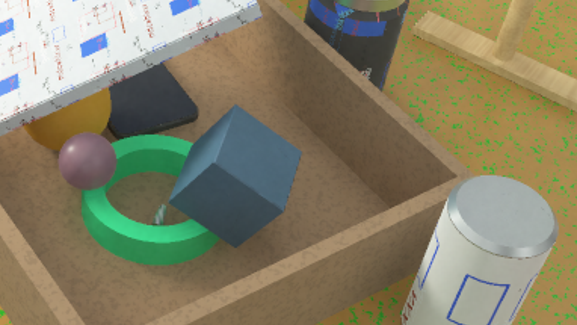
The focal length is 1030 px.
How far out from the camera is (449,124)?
2.821ft

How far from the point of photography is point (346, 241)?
25.36 inches

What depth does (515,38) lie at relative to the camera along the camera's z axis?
2.945ft

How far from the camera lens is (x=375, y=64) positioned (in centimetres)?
81.5

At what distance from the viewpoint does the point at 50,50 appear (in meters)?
0.709

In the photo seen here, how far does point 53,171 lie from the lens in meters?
0.744

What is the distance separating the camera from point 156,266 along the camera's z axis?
2.284 ft

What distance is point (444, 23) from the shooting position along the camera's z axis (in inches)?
37.06
